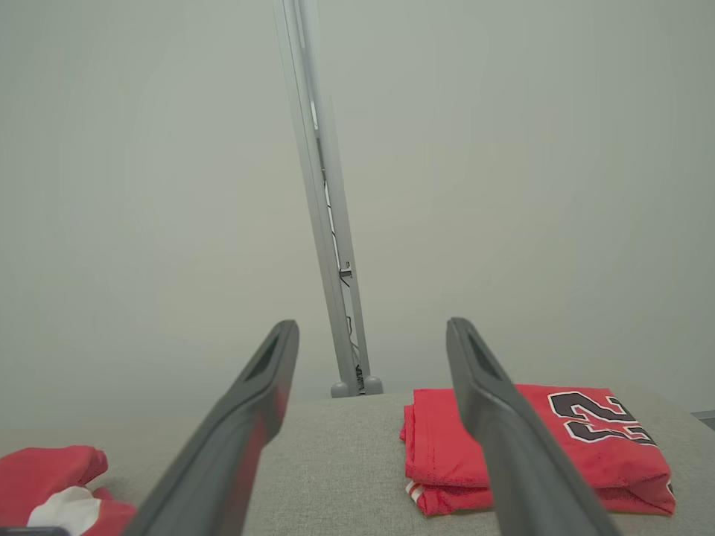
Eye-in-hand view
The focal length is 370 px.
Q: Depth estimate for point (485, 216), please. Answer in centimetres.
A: I'd estimate 71.6 centimetres.
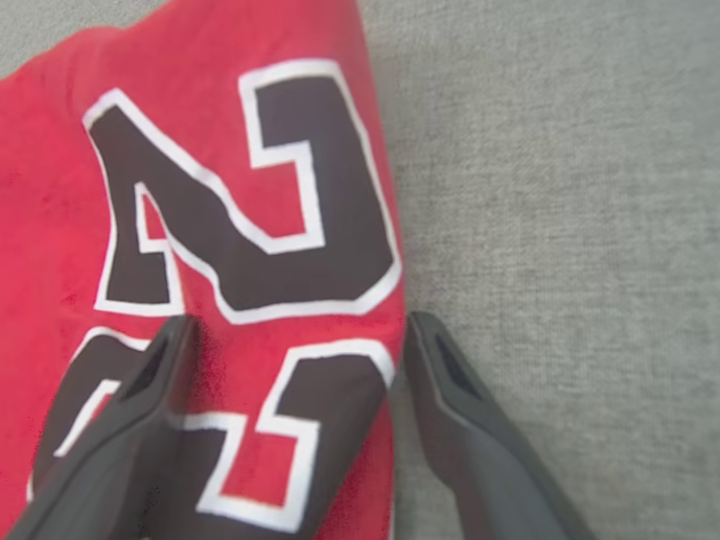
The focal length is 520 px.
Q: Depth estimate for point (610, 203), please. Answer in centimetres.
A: I'd estimate 9.6 centimetres.
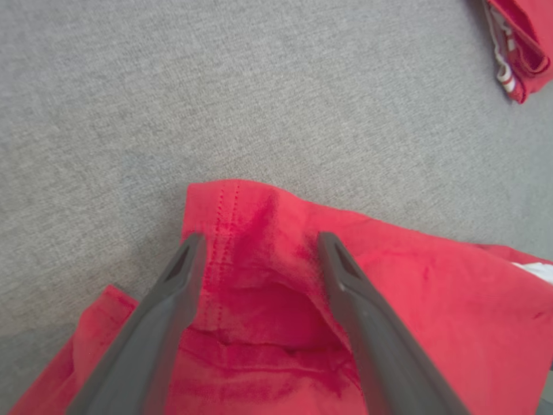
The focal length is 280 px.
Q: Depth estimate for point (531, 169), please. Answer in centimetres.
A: I'd estimate 24.2 centimetres.
